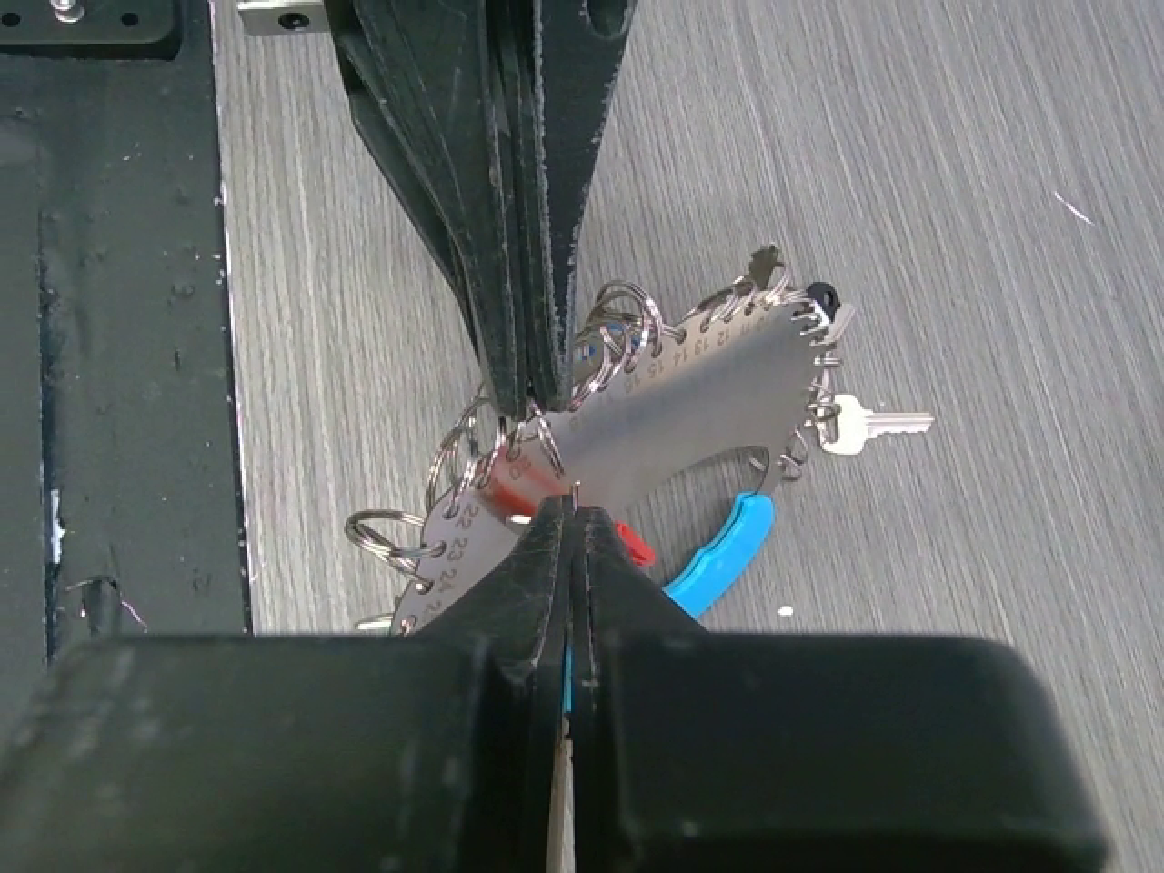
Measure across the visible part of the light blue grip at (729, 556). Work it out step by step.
Actual size ≈ 1.7 cm
Opposite edges: (711, 541), (745, 569)
Size in pixels = sqrt((745 - 711)^2 + (569 - 541)^2) = 44 px
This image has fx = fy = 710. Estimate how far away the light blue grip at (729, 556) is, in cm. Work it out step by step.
Distance = focal length * actual size / size in pixels = 710 * 1.7 / 44 = 27.4 cm
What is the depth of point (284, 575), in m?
0.24
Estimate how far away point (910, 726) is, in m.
0.03
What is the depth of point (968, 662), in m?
0.03
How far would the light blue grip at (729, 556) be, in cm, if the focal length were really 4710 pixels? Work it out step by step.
Distance = focal length * actual size / size in pixels = 4710 * 1.7 / 44 = 182.0 cm
